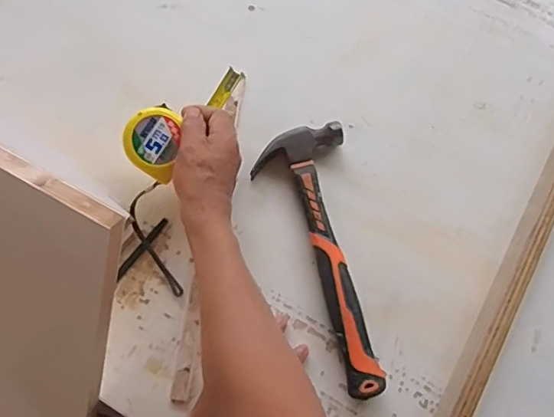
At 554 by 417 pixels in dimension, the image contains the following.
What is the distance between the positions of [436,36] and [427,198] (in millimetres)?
208

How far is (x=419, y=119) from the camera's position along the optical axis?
1.909 ft

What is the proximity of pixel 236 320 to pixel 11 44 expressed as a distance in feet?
1.498

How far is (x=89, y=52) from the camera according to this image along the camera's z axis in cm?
59.6

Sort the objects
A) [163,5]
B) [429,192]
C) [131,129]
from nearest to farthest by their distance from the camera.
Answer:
[131,129] < [429,192] < [163,5]

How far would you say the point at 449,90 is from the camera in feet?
1.941

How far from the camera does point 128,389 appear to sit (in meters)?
0.495

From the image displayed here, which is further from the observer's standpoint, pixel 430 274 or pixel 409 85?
pixel 409 85

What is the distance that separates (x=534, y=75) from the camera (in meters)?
0.593

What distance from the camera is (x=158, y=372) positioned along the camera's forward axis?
1.635 ft

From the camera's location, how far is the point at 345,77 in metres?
0.603

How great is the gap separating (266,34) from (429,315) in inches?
14.61

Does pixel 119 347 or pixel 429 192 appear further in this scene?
pixel 429 192

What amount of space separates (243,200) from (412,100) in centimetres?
23.1

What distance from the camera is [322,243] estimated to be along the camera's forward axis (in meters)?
0.514

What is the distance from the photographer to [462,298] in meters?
0.520

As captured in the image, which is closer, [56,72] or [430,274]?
[430,274]

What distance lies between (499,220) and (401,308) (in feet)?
0.466

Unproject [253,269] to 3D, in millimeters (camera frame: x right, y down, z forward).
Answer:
(-25, 64, 533)

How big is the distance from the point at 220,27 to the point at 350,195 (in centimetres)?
25.7

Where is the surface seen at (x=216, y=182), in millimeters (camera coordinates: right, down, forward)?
(-55, -24, 457)

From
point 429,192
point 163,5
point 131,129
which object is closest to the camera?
point 131,129

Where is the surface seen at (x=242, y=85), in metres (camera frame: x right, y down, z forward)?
(-0.040, -0.141, 0.583)
